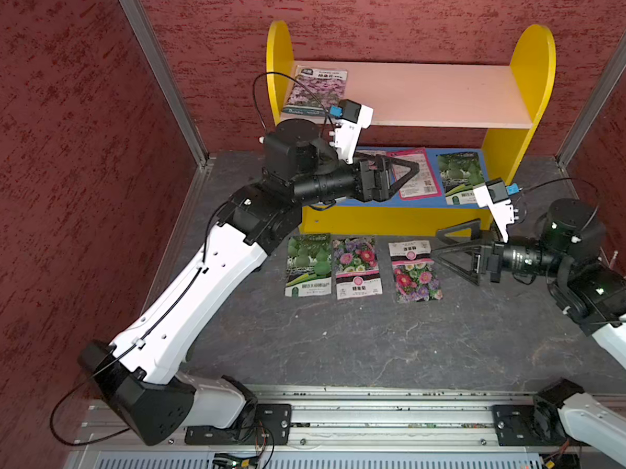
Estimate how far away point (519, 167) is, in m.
0.823
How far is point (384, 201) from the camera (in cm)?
54.6
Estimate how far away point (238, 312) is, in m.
0.914
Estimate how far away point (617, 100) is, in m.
1.017
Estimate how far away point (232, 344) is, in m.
0.859
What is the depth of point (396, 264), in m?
0.977
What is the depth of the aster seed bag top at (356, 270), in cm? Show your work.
Opposite edges: (335, 274), (378, 266)
Real size ~ 11.3 cm
Size in pixels = sqrt((378 - 335)**2 + (274 - 266)**2) = 44 px
Focal length ~ 380 px
Distance from the camera = focal length * real size / size in pixels = 380 * 11.3 / 44 = 97.6 cm
